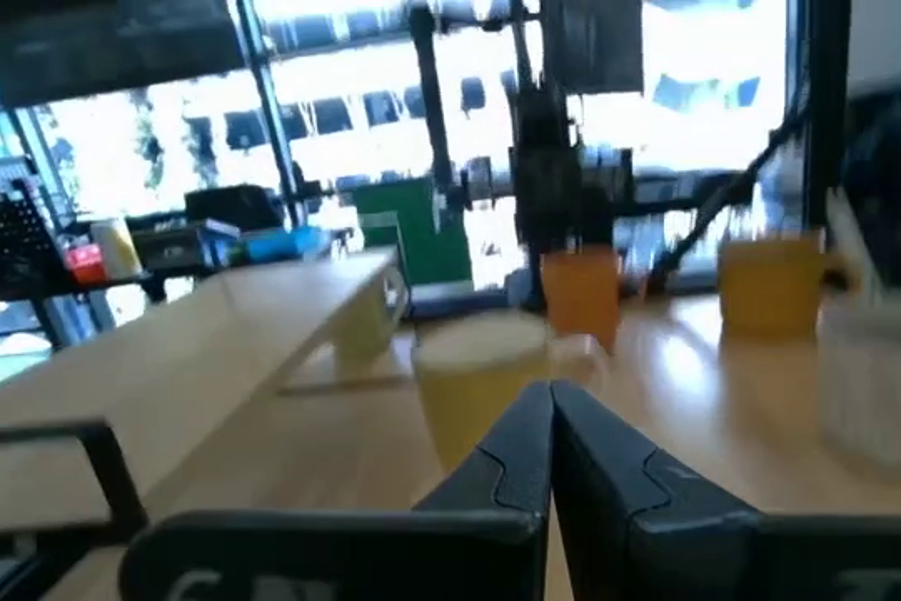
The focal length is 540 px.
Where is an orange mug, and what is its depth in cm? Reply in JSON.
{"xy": [581, 291], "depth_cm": 59.9}
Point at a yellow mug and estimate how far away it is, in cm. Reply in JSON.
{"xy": [362, 334], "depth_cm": 69.6}
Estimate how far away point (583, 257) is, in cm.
65.5
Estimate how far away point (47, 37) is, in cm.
330.5
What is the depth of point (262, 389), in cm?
27.1
